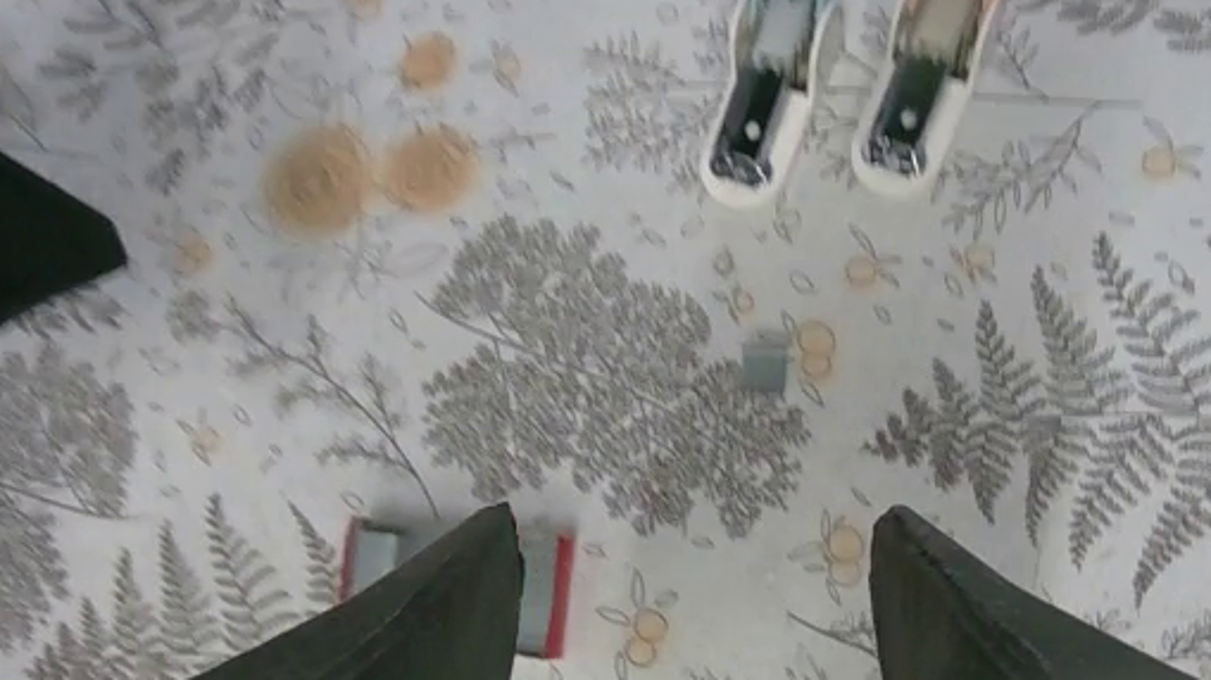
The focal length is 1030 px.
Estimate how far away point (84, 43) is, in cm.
38.0
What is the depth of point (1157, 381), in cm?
28.1
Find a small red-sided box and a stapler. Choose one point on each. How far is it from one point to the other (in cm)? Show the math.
Small red-sided box: pixel (550, 540), depth ~ 30.2 cm
Stapler: pixel (781, 24), depth ~ 30.0 cm
Gap in the image plane ~ 16.5 cm
Depth gap = 30.2 - 30.0 = 0.2 cm
Straight-line distance = sqrt(gap in the image plane**2 + depth gap**2) = sqrt(16.5**2 + 0.2**2) = 16.5 cm
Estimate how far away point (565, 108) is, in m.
0.333
